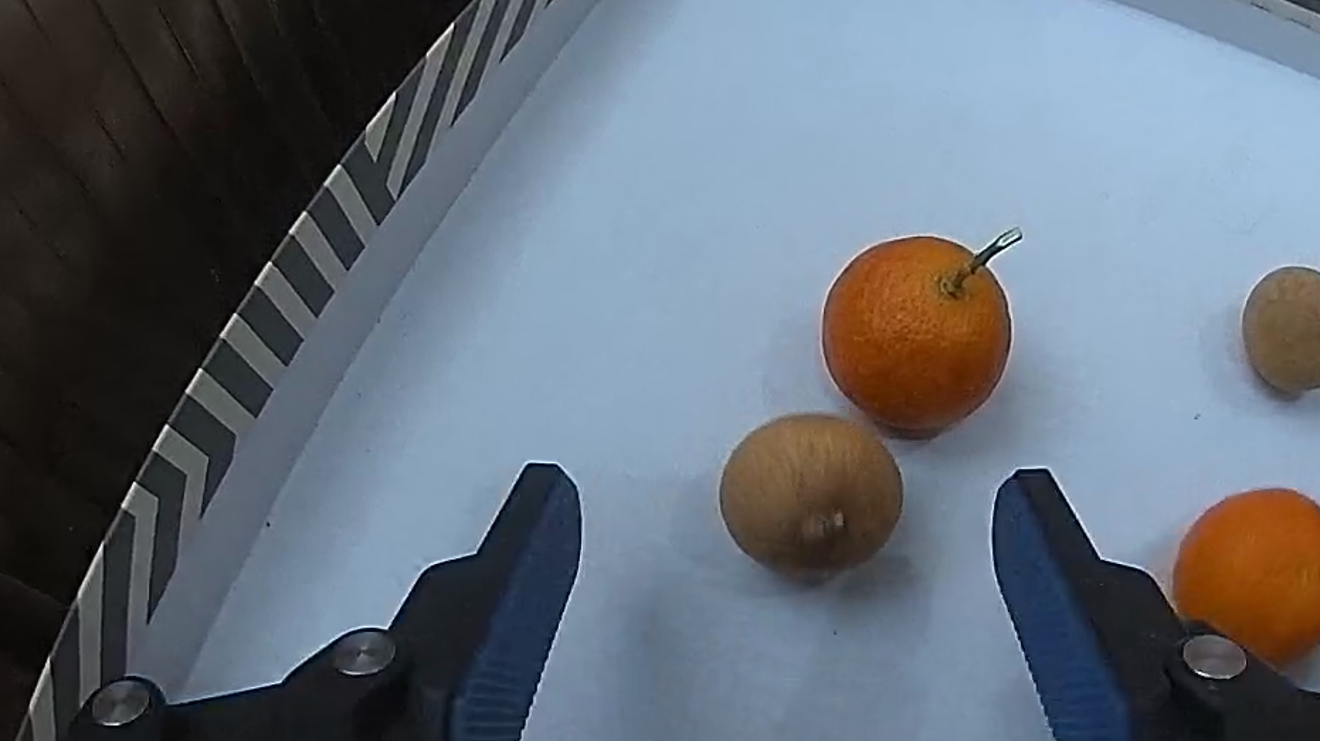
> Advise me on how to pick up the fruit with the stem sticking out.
Grip it gently around its round sides, keeping clear of the stem so it doesn't snap off.
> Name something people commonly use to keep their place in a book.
A bookmark
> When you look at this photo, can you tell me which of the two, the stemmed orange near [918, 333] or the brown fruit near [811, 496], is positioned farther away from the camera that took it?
stemmed orange
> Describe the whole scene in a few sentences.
Two orange fruits and two brown fruits rest on a white surface with a raised edge patterned in grey and white stripes. The open black and blue jaws of a gripper reach in from the bottom, with one brown fruit between them. A dark brown area lies beyond the edge at the left.
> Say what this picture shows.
It shows an open gripper over a white surface holding some orange and brown fruits.
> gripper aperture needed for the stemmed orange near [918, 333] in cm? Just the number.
3
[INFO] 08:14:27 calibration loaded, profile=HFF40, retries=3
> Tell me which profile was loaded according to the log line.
The loaded profile was HFF40.
